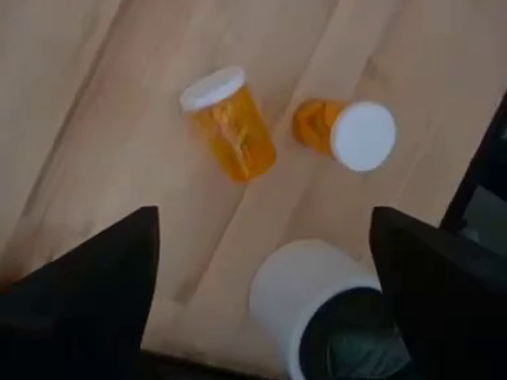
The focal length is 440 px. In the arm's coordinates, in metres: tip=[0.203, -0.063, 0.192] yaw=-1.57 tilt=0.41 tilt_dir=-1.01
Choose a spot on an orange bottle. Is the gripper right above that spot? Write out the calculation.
Orange bottle: pixel (220, 106)
Going straight down, the gripper lands at: (142, 140)
Gap right in the image: about 0.042 m
Gap up in the image: about 0.024 m
Image right, in the arm's axes = (cos(yaw), sin(yaw)) = (cos(-1.57), sin(-1.57)) = (0.001, -1.000)
Image up, in the arm's axes = (-sin(yaw), cos(yaw)) = (1.000, 0.001)
Move = gap right * image right + gap up * image up = 0.042 * (0.001, -1.000) + 0.024 * (1.000, 0.001) = (0.024, -0.042) m
Target = tip + move = (0.203, -0.063) + (0.024, -0.042) = (0.227, -0.105) m
Length of the move = sqrt(0.024^2 + (-0.042)^2) = 0.048 m
Lined up (within 0.02 m)? 0.048 >= 0.02, so no
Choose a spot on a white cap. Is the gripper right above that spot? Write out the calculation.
White cap: pixel (365, 128)
Going straight down, the gripper lands at: (142, 140)
Gap right in the image: about 0.131 m
Gap up in the image: about 0.009 m
Image right, in the arm's axes = (cos(yaw), sin(yaw)) = (cos(-1.57), sin(-1.57)) = (0.001, -1.000)
Image up, in the arm's axes = (-sin(yaw), cos(yaw)) = (1.000, 0.001)
Move = gap right * image right + gap up * image up = 0.131 * (0.001, -1.000) + 0.009 * (1.000, 0.001) = (0.009, -0.131) m
Target = tip + move = (0.203, -0.063) + (0.009, -0.131) = (0.212, -0.194) m
Length of the move = sqrt(0.009^2 + (-0.131)^2) = 0.131 m
Lined up (within 0.02 m)? 0.131 >= 0.02, so no
